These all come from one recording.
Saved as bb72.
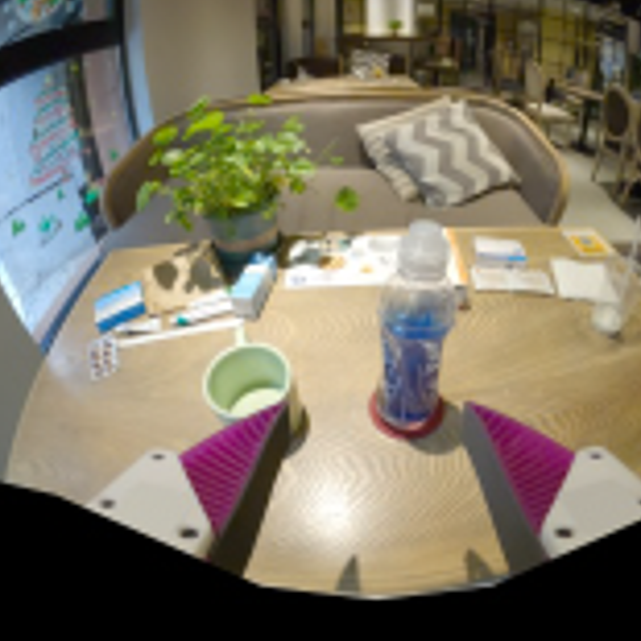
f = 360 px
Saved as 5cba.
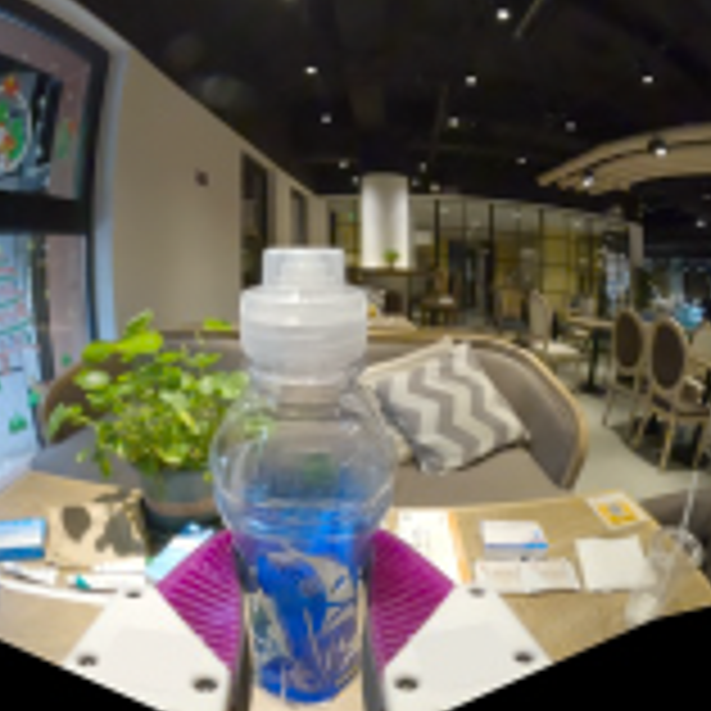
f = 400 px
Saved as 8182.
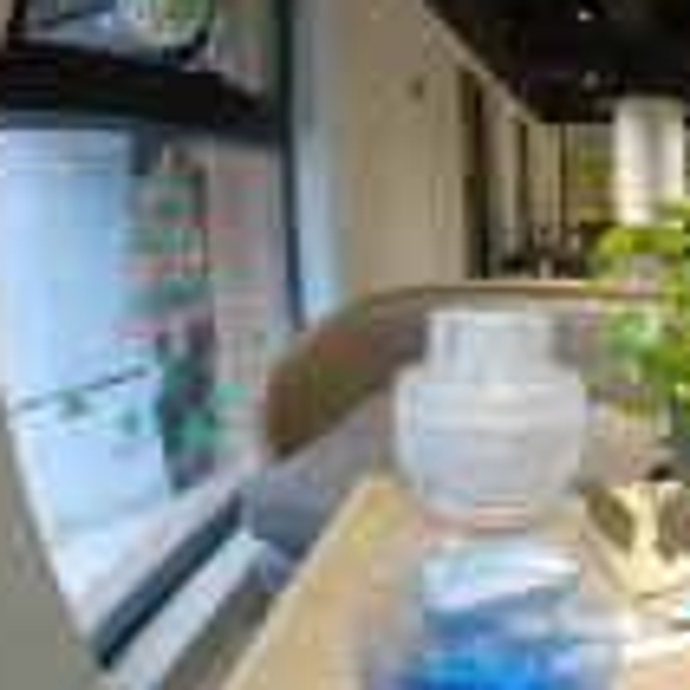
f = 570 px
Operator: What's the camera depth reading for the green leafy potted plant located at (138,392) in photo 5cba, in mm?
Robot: Around 435 millimeters.
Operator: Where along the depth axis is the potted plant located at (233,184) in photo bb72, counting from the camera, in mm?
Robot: Around 531 millimeters.
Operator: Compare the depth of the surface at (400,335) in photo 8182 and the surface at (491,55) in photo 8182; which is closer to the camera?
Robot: The surface at (400,335) in photo 8182.
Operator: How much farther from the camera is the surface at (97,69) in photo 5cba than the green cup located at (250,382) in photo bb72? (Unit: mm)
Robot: 812 millimeters.
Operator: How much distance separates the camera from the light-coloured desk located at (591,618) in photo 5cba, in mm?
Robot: Around 317 millimeters.
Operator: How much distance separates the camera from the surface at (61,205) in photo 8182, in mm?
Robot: Around 954 millimeters.
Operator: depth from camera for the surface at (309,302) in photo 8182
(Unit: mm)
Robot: Around 1877 millimeters.
